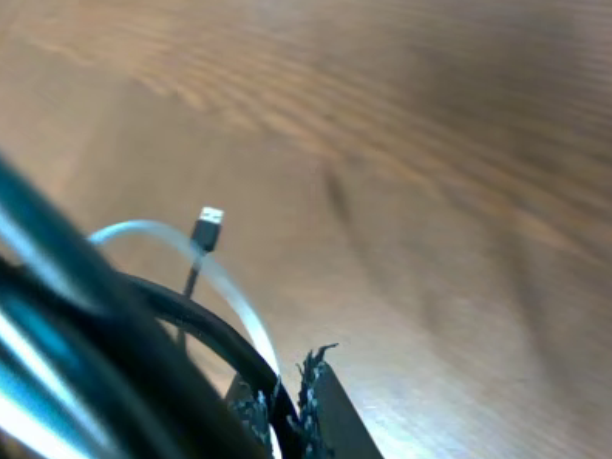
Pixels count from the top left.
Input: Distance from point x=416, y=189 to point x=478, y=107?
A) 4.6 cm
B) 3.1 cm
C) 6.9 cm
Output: C)
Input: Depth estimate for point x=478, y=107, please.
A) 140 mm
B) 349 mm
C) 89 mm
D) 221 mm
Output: B)
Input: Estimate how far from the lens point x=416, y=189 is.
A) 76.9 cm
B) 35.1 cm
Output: B)
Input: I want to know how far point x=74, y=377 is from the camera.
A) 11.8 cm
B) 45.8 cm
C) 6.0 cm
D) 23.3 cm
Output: C)
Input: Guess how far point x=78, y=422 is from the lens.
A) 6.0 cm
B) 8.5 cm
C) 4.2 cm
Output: A)
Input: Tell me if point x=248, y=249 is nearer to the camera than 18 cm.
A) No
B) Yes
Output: A)
